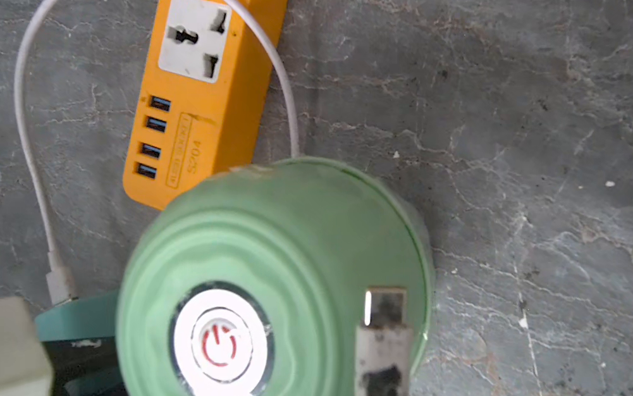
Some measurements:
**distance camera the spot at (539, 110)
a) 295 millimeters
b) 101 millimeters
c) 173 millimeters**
c)

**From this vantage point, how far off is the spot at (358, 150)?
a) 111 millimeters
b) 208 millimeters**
b)

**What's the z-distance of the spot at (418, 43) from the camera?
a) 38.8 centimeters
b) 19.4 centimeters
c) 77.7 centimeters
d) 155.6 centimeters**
b)

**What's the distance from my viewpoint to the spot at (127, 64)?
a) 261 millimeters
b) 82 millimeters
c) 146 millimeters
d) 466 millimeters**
a)

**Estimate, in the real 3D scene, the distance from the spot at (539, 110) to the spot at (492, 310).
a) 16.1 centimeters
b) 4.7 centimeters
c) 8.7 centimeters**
c)

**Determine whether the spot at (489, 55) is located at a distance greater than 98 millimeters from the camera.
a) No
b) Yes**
b)

